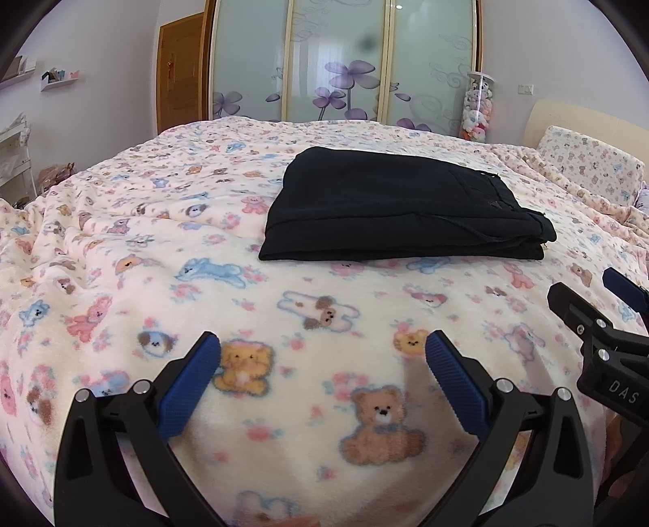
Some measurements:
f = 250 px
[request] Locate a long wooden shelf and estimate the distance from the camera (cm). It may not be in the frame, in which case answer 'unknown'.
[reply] unknown
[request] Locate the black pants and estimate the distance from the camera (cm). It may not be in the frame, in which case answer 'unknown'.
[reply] (390,211), 18.9cm
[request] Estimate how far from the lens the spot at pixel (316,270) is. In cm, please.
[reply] 17.9
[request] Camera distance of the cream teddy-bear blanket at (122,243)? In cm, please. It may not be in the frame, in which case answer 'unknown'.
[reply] 17.5
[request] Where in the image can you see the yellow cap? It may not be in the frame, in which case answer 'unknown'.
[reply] unknown
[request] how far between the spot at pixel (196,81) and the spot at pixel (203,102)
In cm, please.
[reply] 26.0
